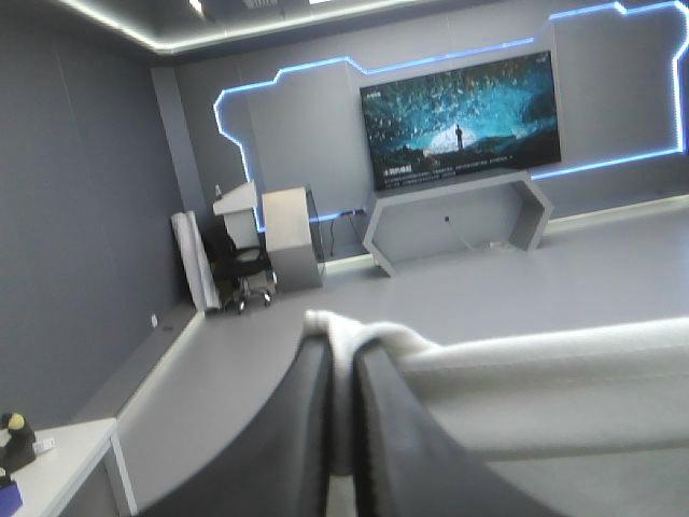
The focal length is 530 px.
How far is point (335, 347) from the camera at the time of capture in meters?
0.11

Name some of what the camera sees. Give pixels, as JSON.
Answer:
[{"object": "T-shirt", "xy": [538, 367]}]

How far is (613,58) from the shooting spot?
361.8 centimetres

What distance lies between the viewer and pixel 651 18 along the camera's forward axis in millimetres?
3505

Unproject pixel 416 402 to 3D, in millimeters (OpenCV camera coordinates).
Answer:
(12, 27, 85)

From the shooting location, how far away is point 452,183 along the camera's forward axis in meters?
4.17

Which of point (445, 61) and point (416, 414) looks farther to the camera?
point (445, 61)

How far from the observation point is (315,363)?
0.328 feet

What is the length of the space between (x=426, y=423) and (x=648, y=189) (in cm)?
437.4

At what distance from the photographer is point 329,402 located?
103 mm

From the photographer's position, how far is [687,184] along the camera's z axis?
377.6 cm

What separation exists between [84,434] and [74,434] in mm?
48

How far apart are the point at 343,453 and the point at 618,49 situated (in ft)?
13.62

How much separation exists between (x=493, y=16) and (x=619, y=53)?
871mm

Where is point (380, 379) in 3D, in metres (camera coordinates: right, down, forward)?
(0.007, 0.026, 0.094)

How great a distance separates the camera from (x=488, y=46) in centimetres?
384.9

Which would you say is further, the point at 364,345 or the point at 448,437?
the point at 364,345

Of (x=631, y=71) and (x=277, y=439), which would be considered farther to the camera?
(x=631, y=71)
